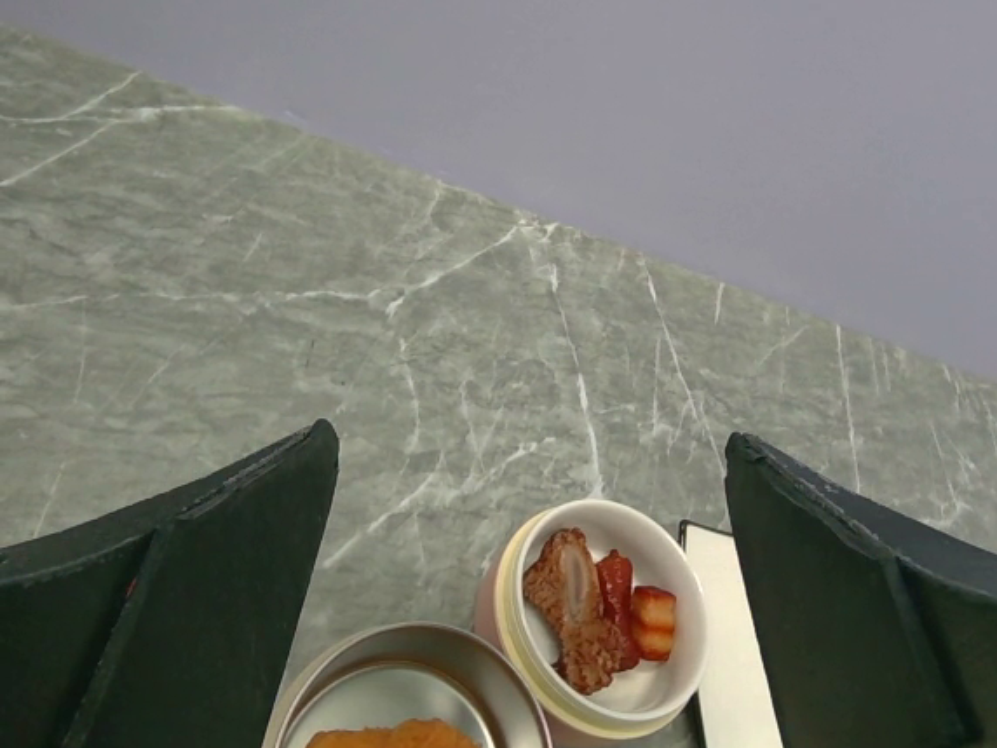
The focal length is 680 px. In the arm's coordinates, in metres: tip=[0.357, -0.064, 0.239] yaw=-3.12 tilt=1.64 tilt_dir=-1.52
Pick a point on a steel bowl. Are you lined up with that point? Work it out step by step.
Steel bowl: at (386, 677)
Going straight down, the gripper lands at: (324, 710)
Error right in the image ≈ 0.023 m
Error up in the image ≈ 0.016 m
Image right, in the arm's axes = (cos(yaw), sin(yaw)) = (cos(-3.12), sin(-3.12)) = (-1.000, -0.022)
Image up, in the arm's axes = (-sin(yaw), cos(yaw)) = (0.022, -1.000)
Move = error right × image right + error up × image up = 0.023 × (-1.000, -0.022) + 0.016 × (0.022, -1.000) = (-0.023, -0.017) m
Target = tip + move = (0.357, -0.064) + (-0.023, -0.017) = (0.334, -0.081) m
Length of the move = √((-0.023)² + (-0.017)²) = 0.029 m
Lined up (within 0.02 m)? 0.029 ≥ 0.02, so no
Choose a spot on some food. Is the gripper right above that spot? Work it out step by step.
Food: at (420, 747)
Going straight down, the gripper lands at: (324, 710)
Error right in the image ≈ 0.036 m
Error up in the image ≈ -0.016 m
Image right, in the arm's axes = (cos(yaw), sin(yaw)) = (cos(-3.12), sin(-3.12)) = (-1.000, -0.022)
Image up, in the arm's axes = (-sin(yaw), cos(yaw)) = (0.022, -1.000)
Move = error right × image right + error up × image up = 0.036 × (-1.000, -0.022) + (-0.016) × (0.022, -1.000) = (-0.036, 0.015) m
Target = tip + move = (0.357, -0.064) + (-0.036, 0.015) = (0.321, -0.049) m
Length of the move = √((-0.036)² + 0.015²) = 0.039 m
Lined up (within 0.02 m)? 0.039 ≥ 0.02, so no
